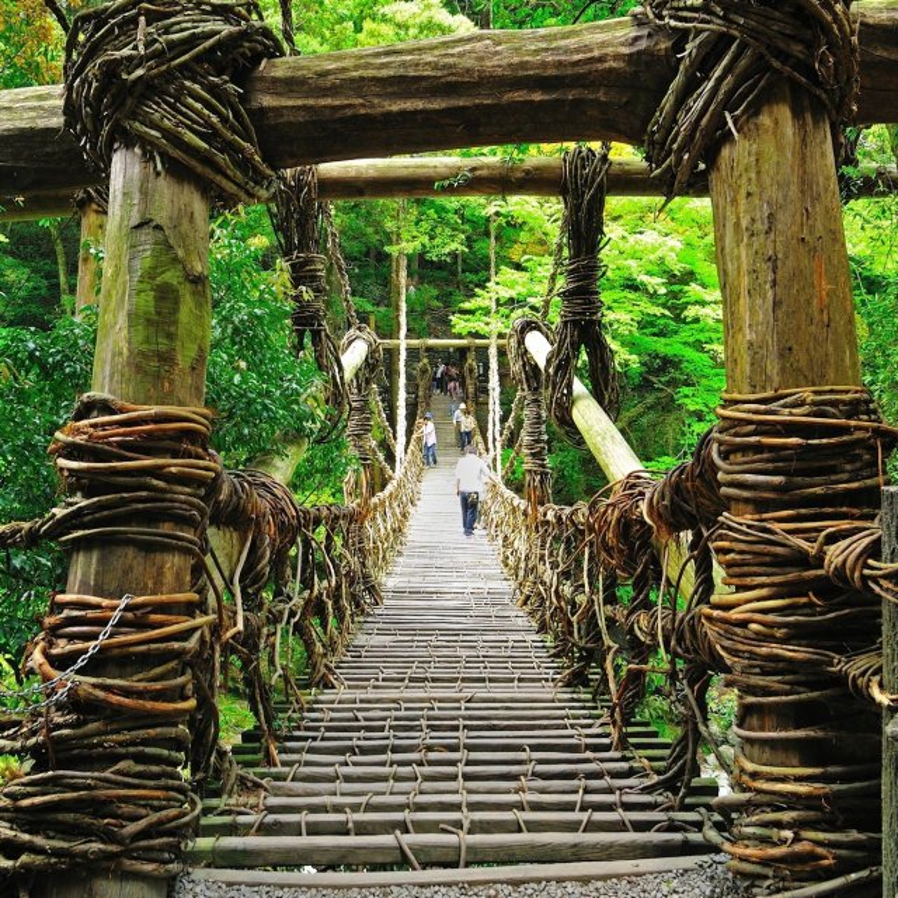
> Would you say the bridge support post at (782,327) is wider than 0.29 m?
Yes
> Looking at the vine bridge at (453,742), how wide is it in meters?
1.9
> The bridge support post at (782,327) and the vine bridge at (453,742): distance in meters?
2.1
